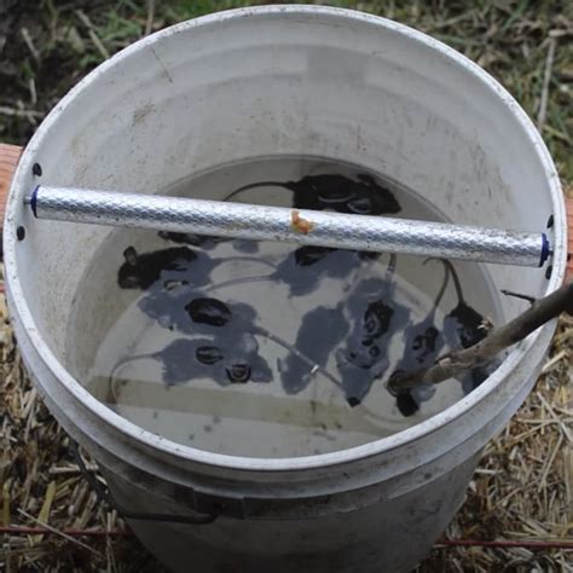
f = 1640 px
(1) Let me know the depth of the floating dead mouse at pixel <335, 194>. (Unit: centimeters)
Solution: 108.1 cm
(2) How much does the silver metal rod at pixel <291, 226> measure along its longest side? (Unit: centimeters)
Solution: 27.9 cm
(3) What's the depth to the silver metal rod at pixel <291, 226>? (Unit: centimeters)
Solution: 87.1 cm
